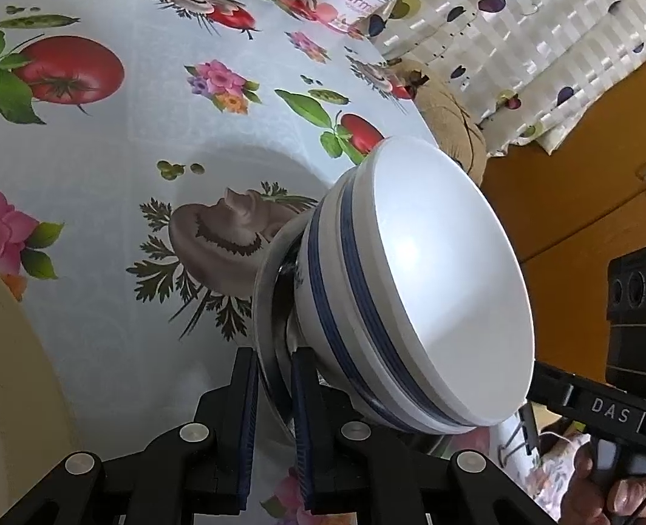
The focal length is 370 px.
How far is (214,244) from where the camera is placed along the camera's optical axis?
0.557 ft

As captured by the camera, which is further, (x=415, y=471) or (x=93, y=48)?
(x=93, y=48)

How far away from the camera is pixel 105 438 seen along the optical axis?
0.104 m

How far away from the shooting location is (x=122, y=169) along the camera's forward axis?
0.152 meters

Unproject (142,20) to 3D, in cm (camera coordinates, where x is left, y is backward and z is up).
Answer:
(12.4, -20.7, 17.9)

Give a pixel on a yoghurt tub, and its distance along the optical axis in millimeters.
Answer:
[351, 0], 389 millimeters

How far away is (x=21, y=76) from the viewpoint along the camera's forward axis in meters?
0.130

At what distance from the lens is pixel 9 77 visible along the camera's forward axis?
0.124 m

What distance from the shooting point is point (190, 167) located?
180mm

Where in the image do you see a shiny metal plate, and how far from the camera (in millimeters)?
(269, 343), 129 millimeters

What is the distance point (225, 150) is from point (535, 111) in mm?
877

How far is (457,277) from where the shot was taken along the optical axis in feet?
0.552

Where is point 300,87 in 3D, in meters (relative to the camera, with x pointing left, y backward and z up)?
(0.016, -0.288, 0.146)

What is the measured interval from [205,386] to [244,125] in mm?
159

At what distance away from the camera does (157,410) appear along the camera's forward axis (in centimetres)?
12.1

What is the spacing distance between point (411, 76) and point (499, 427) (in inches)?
24.43

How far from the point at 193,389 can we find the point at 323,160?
0.593 ft

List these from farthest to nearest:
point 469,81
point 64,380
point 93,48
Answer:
point 469,81 > point 93,48 > point 64,380

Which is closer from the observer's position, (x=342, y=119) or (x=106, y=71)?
(x=106, y=71)
